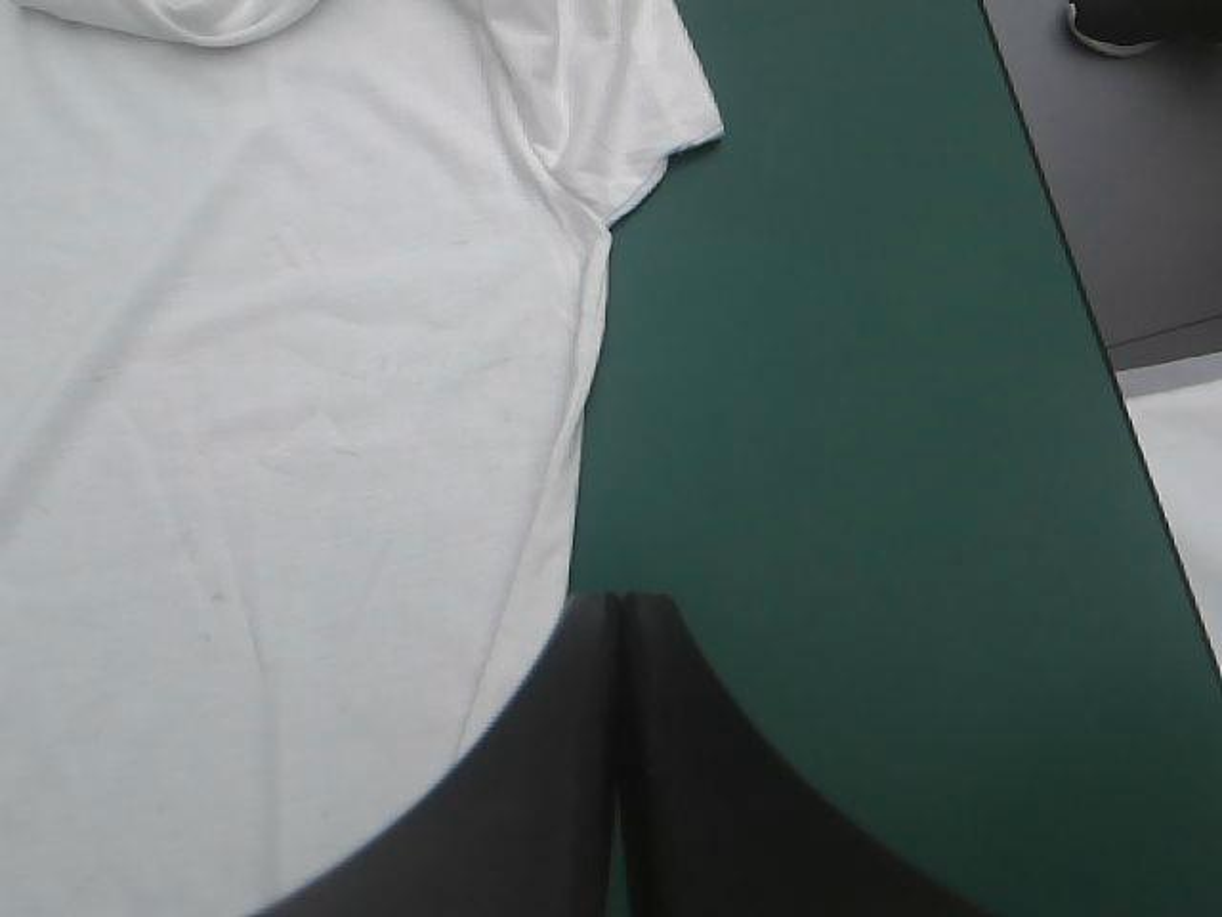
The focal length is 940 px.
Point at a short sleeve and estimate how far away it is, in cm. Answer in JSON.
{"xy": [613, 96], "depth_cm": 38.9}
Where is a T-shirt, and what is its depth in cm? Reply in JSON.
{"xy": [302, 256], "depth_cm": 37.7}
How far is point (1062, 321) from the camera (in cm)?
38.0
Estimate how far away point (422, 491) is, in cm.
36.0
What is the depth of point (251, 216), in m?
0.380
